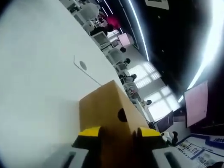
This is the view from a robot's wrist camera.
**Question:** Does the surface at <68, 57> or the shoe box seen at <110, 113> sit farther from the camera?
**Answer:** surface at <68, 57>

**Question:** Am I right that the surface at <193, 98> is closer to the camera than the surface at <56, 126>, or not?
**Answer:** no

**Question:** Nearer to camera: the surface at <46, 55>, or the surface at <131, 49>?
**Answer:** surface at <46, 55>

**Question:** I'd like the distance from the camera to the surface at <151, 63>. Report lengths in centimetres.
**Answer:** 514.3

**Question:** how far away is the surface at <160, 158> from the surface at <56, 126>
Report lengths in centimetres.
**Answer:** 13.0

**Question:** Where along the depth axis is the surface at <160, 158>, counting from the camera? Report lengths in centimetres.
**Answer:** 4.0

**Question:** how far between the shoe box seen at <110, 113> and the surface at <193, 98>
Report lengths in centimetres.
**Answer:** 97.9

